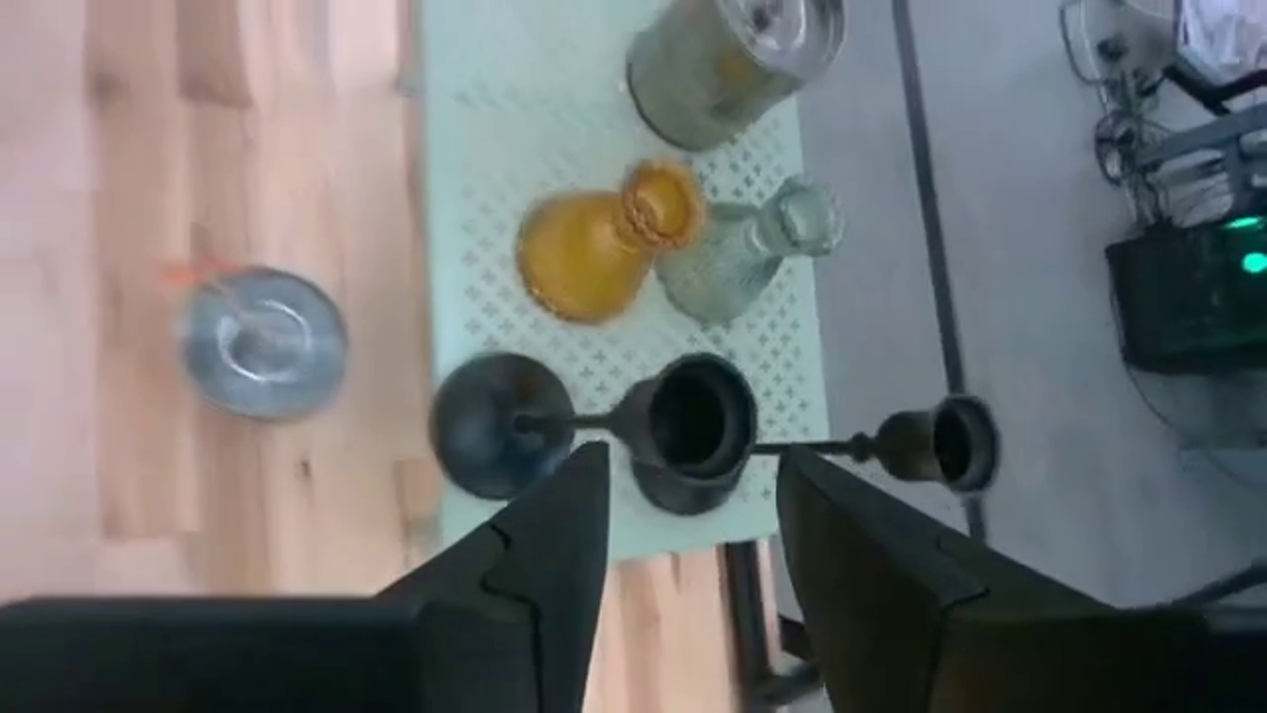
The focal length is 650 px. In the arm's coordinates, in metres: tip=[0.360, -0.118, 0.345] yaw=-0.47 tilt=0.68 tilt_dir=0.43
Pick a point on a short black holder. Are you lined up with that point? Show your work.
Short black holder: pixel (507, 422)
Where the gripper would land, going straight down: (456, 466)
Gap right in the image ≈ 0.019 m
Gap up in the image ≈ 0.020 m
Image right, in the arm's axes = (cos(yaw), sin(yaw)) = (cos(-0.47), sin(-0.47)) = (0.892, -0.453)
Image up, in the arm's axes = (-sin(yaw), cos(yaw)) = (0.453, 0.892)
Move = gap right × image right + gap up × image up = 0.019 × (0.892, -0.453) + 0.020 × (0.453, 0.892) = (0.026, 0.009) m
Goal = tip + move = (0.360, -0.118) + (0.026, 0.009) = (0.386, -0.109) m
Distance to move = √(0.026² + 0.009²) = 0.028 m
Lined up (within 0.02 m)? 0.028 ≥ 0.02, so no
